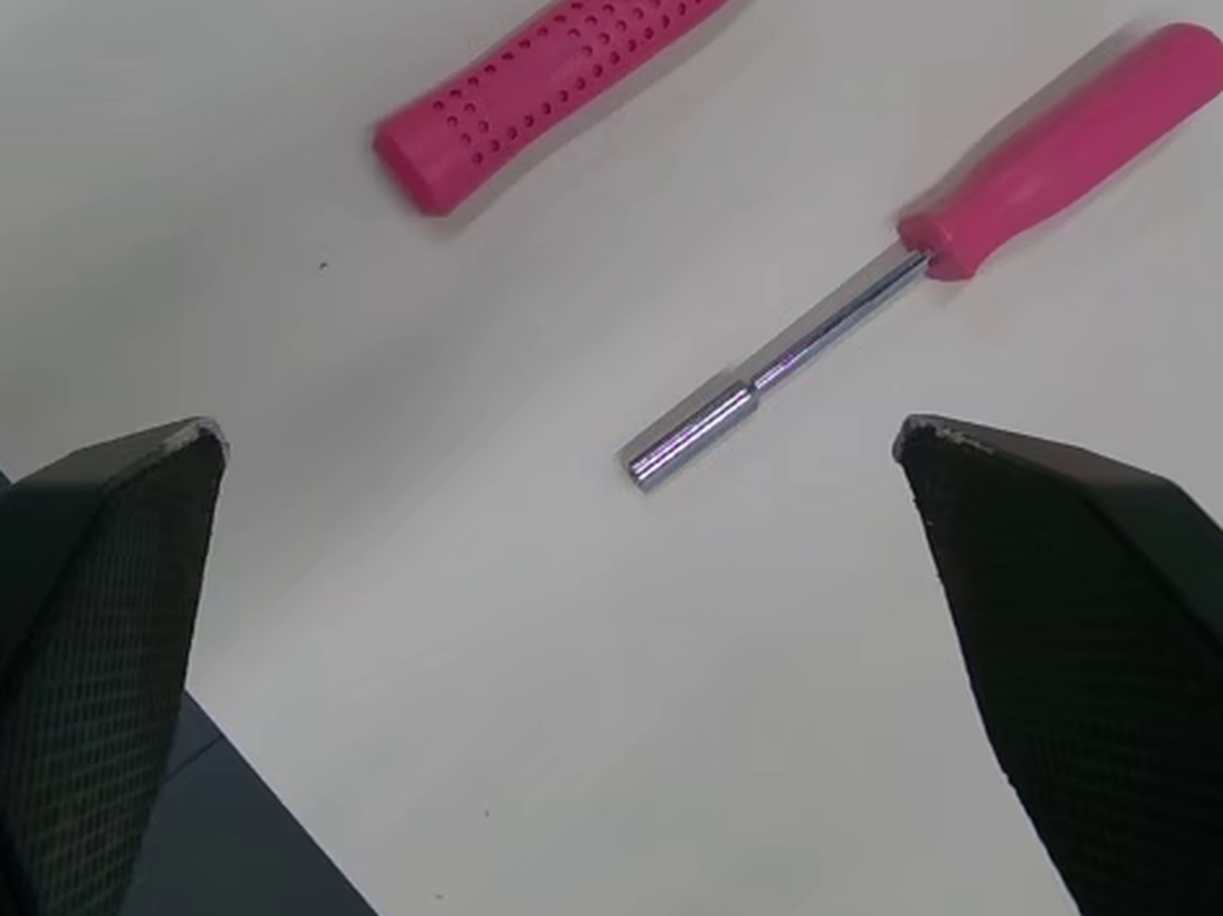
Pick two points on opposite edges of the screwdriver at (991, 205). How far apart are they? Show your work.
Actual size ≈ 17.1 cm
Endpoints: (626, 468), (1219, 42)
Apparent size = √((1219 − 626)² + (468 − 42)²) = 730 px
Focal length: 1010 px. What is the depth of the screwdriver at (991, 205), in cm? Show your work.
Depth = focal length × actual size ÷ apparent size = 1010 × 17.1 ÷ 730 = 23.7 cm
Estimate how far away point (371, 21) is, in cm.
22.0
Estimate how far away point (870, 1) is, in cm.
23.8
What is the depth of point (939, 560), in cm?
9.9
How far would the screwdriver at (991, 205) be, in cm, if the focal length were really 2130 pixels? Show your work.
Depth = focal length × actual size ÷ apparent size = 2130 × 17.1 ÷ 730 = 49.9 cm
